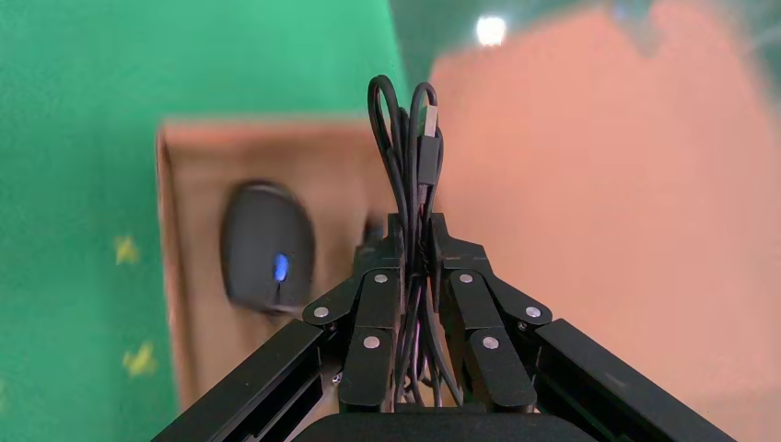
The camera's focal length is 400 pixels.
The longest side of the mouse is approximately 0.097 metres.
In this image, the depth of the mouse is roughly 0.295 metres.
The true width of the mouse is 0.066 metres.
